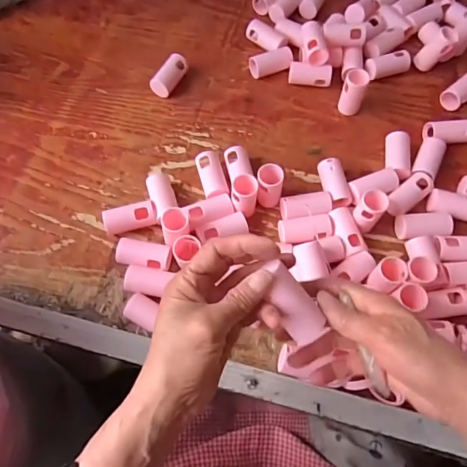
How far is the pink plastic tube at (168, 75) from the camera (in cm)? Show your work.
Edge pixels: (183, 56), (155, 94)
True size ≈ 6.9 cm
Size in pixels = √((183 − 155)² + (94 − 56)²) = 47 px
Focal length ≈ 420 px
Depth = focal length × true size / size in pixels = 420 × 6.9 / 47 = 61.7 cm
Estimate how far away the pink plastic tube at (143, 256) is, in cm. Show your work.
Edge pixels: (115, 249), (171, 260)
True size ≈ 6.7 cm
Size in pixels = √((171 − 115)² + (260 − 249)²) = 57 px
Depth = focal length × true size / size in pixels = 420 × 6.7 / 57 = 49.4 cm
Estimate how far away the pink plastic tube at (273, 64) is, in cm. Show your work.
Edge pixels: (249, 69), (292, 55)
True size ≈ 7.0 cm
Size in pixels = √((292 − 249)² + (69 − 55)²) = 45 px
Depth = focal length × true size / size in pixels = 420 × 7.0 / 45 = 65.3 cm
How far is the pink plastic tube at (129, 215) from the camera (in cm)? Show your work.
Edge pixels: (103, 224), (156, 211)
True size ≈ 6.7 cm
Size in pixels = √((156 − 103)² + (224 − 211)²) = 55 px
Depth = focal length × true size / size in pixels = 420 × 6.7 / 55 = 51.2 cm
